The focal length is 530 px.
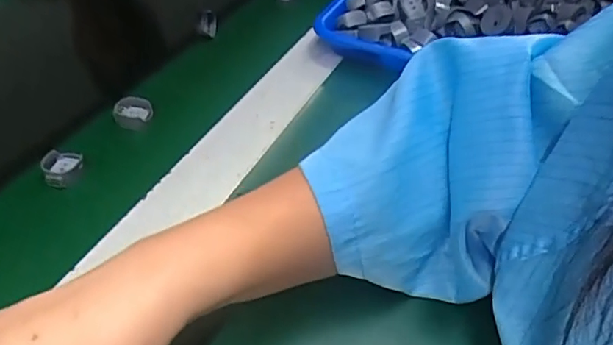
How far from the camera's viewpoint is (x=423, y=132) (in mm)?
275

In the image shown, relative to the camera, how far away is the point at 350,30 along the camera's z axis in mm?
475

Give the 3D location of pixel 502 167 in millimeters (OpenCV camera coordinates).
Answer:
(91, -2, 244)

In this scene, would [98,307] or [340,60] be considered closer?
[98,307]

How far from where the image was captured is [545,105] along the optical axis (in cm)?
24.2

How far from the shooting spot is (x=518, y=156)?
0.242 metres

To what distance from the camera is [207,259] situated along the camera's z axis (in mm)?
221

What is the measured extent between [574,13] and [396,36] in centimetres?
15.4

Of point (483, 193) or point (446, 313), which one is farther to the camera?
point (446, 313)

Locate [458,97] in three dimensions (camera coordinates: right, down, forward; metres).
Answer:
(0.076, -0.038, 0.266)

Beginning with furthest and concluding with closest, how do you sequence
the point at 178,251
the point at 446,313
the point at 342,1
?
1. the point at 342,1
2. the point at 446,313
3. the point at 178,251

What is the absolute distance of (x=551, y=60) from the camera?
0.806 ft

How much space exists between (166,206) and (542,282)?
0.747 feet

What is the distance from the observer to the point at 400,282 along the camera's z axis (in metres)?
0.288

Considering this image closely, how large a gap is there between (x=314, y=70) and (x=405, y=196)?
23.6cm

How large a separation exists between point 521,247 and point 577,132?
58mm

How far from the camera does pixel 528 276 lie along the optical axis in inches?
9.47

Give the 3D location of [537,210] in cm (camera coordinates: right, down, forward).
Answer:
(10.3, 1.7, 23.4)

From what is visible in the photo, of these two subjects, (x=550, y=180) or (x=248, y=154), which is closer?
(x=550, y=180)

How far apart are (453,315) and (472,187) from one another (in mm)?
88

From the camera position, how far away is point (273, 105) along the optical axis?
426 mm

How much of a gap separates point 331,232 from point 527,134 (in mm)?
101

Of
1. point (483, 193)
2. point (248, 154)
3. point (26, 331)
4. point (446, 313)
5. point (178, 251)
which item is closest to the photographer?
point (26, 331)
